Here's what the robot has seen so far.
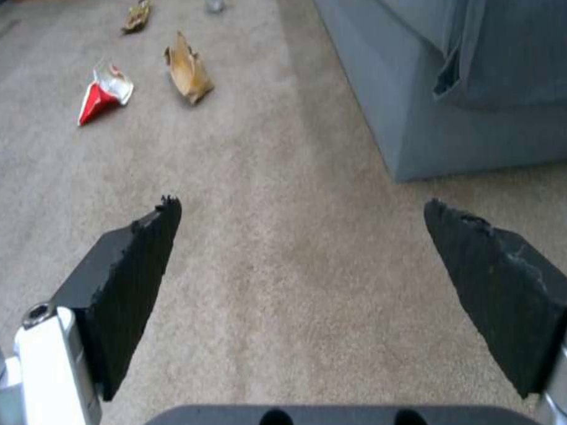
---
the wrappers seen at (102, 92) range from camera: 66 cm
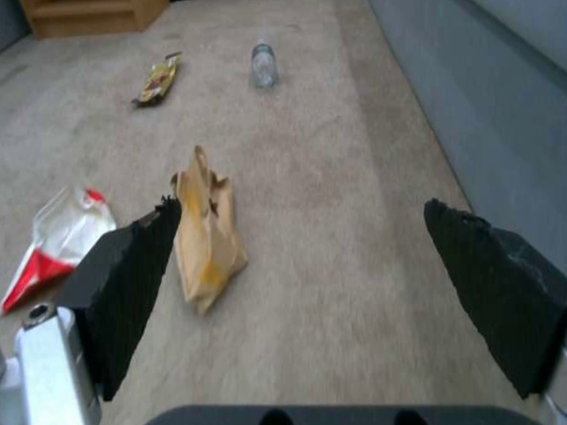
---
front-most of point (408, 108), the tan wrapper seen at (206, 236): the tan wrapper seen at (206, 236)
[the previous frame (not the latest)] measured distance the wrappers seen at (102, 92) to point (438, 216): 74 cm
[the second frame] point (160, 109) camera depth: 69 cm
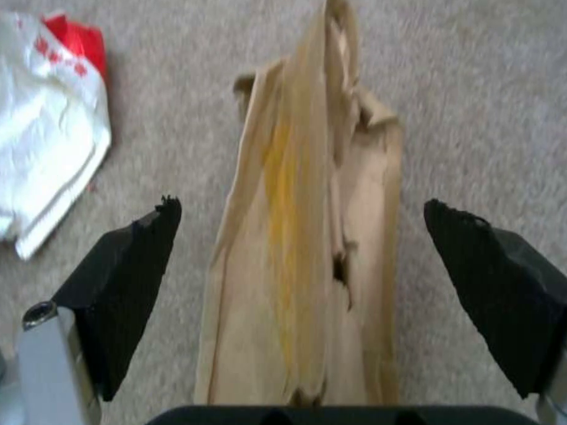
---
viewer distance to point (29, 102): 18 cm
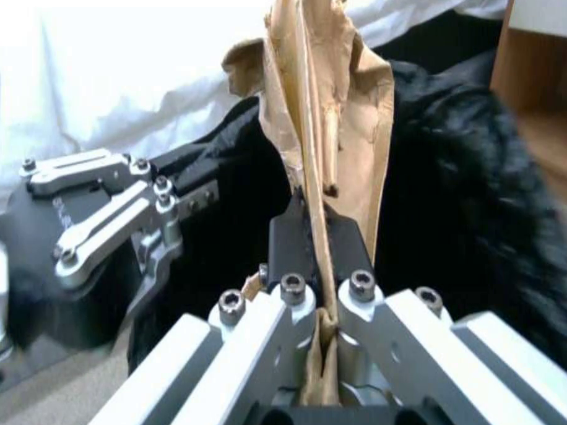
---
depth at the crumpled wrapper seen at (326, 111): 13 cm
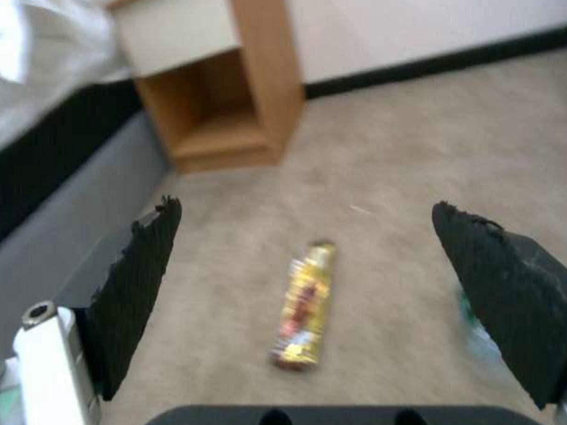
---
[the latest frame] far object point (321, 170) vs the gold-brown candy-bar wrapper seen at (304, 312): point (321, 170)
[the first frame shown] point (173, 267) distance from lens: 43 cm
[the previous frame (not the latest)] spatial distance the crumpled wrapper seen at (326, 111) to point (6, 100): 45 cm
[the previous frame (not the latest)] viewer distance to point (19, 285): 12 cm
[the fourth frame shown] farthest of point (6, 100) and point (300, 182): point (6, 100)
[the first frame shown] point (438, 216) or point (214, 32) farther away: point (214, 32)
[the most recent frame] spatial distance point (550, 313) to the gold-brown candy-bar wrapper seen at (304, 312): 48 cm
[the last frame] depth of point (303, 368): 49 cm
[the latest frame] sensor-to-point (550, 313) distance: 7 cm
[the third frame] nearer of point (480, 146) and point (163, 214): point (163, 214)
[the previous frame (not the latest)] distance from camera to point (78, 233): 13 cm
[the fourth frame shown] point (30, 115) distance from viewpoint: 40 cm
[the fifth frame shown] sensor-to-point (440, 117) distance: 81 cm
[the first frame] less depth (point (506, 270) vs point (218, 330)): point (506, 270)
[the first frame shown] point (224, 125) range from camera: 62 cm
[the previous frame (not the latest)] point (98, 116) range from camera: 43 cm
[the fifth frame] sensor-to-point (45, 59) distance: 67 cm
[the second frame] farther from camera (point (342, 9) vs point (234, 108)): point (342, 9)
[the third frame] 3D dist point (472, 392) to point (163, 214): 14 cm
